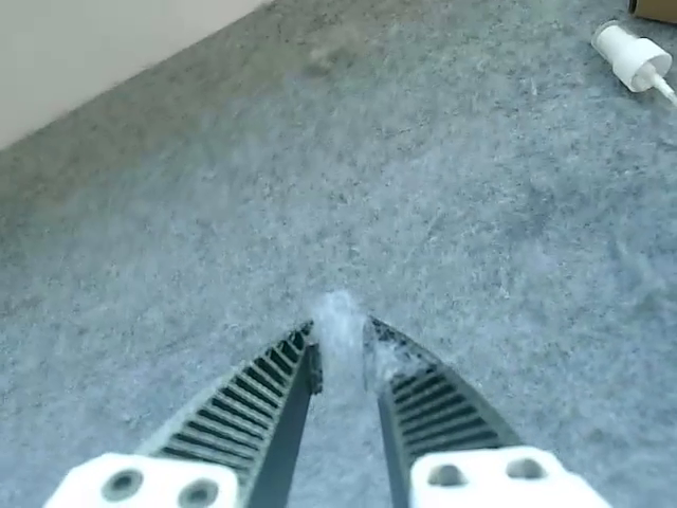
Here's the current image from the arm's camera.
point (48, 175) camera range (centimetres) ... 43.5
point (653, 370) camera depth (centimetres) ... 20.3
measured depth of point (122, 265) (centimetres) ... 35.0
